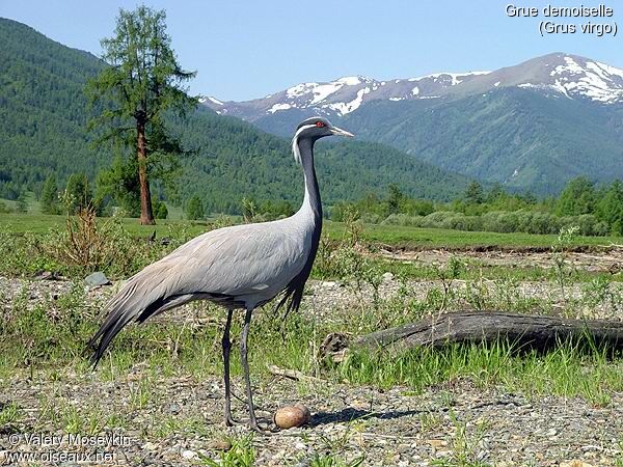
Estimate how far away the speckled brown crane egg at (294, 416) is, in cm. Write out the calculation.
Edges: (273, 419), (310, 413)
True size ≈ 29.1 cm
Size in the image = sqrt((310 - 273)^2 + (419 - 413)^2) = 37 px
Focal length ≈ 850 px
Depth = focal length * true size / size in the image = 850 * 29.1 / 37 = 668.5 cm
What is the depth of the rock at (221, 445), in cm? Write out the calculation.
Edges: (209, 443), (231, 445)
True size ≈ 15.4 cm
Size in the image = sqrt((231 - 209)^2 + (445 - 443)^2) = 22 px
Depth = focal length * true size / size in the image = 850 * 15.4 / 22 = 595.0 cm
